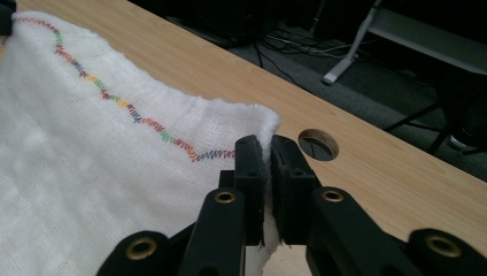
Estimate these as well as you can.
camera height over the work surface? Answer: The camera is at 0.209 m.
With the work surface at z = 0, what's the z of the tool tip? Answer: The drop is 0.123 m.
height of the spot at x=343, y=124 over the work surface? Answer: Its height is 0.000 m.
